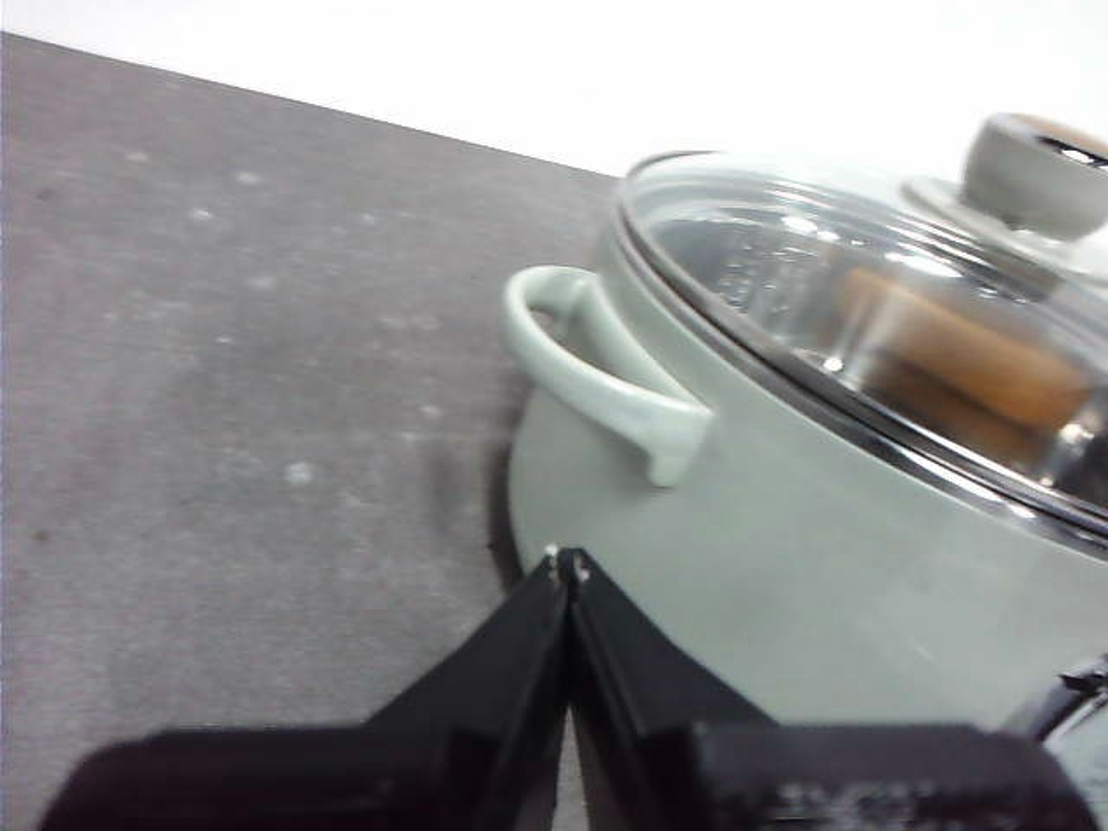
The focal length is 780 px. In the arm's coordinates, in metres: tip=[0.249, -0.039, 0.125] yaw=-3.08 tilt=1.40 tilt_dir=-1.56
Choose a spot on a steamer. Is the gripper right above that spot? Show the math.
Steamer: at (779, 539)
Where the gripper would land: below the image
Error right in the image ≈ 0.056 m
Error up in the image ≈ 0.044 m
Image right, in the arm's axes = (cos(yaw), sin(yaw)) = (cos(-3.08), sin(-3.08)) = (-0.998, -0.062)
Image up, in the arm's axes = (-sin(yaw), cos(yaw)) = (0.062, -0.998)
Move = error right × image right + error up × image up = 0.056 × (-0.998, -0.062) + 0.044 × (0.062, -0.998) = (-0.053, -0.047) m
New position = tip + move = (0.249, -0.039) + (-0.053, -0.047) = (0.196, -0.086) m
Distance to move = √((-0.053)² + (-0.047)²) = 0.071 m
Lined up (within 0.02 m)? 0.071 ≥ 0.02, so no
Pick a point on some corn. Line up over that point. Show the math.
Corn: at (963, 355)
Where the gripper would land: below the image
Error right in the image ≈ 0.166 m
Error up in the image ≈ 0.183 m
Image right, in the arm's axes = (cos(yaw), sin(yaw)) = (cos(-3.08), sin(-3.08)) = (-0.998, -0.062)
Image up, in the arm's axes = (-sin(yaw), cos(yaw)) = (0.062, -0.998)
Move = error right × image right + error up × image up = 0.166 × (-0.998, -0.062) + 0.183 × (0.062, -0.998) = (-0.154, -0.193) m
New position = tip + move = (0.249, -0.039) + (-0.154, -0.193) = (0.095, -0.232) m
Distance to move = √((-0.154)² + (-0.193)²) = 0.247 m
Lined up already (within 0.02 m)? 0.247 ≥ 0.02, so no
